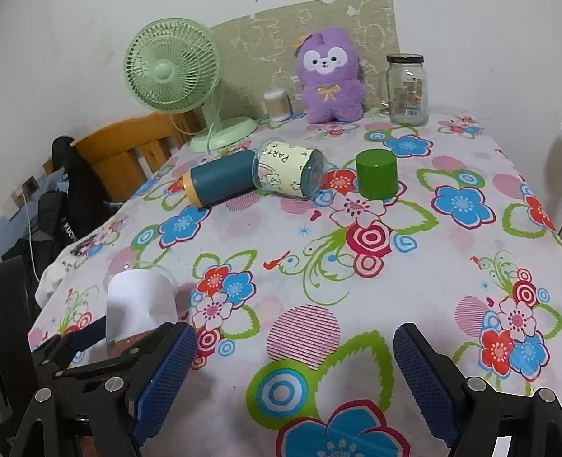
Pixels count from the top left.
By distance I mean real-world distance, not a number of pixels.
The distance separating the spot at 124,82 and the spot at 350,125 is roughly 698 millimeters.
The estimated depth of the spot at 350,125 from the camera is 522 millimeters.
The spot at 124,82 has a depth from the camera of 687 millimeters.
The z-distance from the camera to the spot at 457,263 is 216 millimeters.
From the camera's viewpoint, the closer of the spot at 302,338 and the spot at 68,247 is the spot at 302,338.
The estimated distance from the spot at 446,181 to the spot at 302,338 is 273 millimeters.
